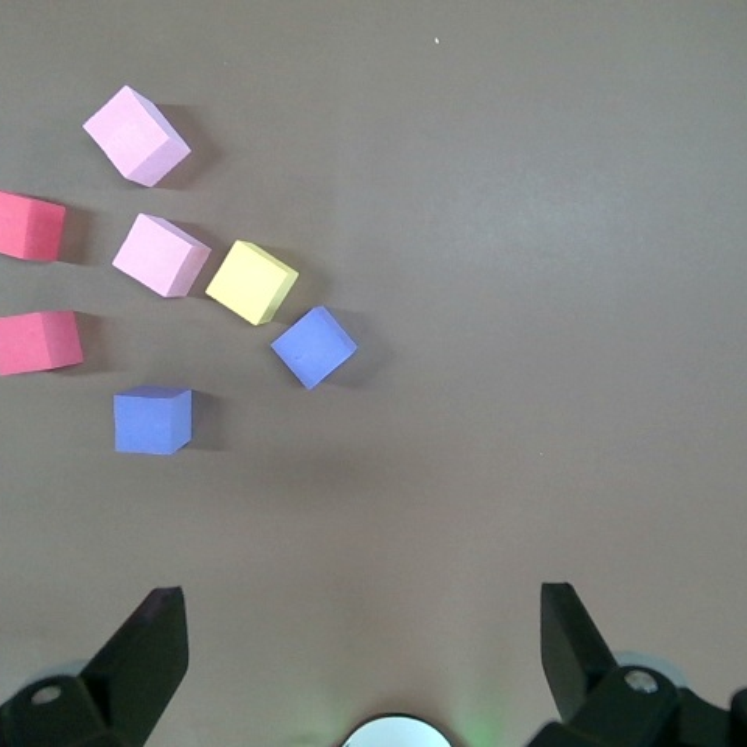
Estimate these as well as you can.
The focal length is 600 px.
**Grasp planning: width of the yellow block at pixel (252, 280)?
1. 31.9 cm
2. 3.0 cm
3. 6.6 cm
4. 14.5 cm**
3

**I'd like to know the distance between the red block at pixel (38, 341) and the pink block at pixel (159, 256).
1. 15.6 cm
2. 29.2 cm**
1

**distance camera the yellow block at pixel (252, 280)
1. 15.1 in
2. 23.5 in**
2

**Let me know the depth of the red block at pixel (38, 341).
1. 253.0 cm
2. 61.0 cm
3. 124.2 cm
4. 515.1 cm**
2

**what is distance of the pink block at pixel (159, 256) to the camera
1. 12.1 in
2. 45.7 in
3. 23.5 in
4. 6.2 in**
3

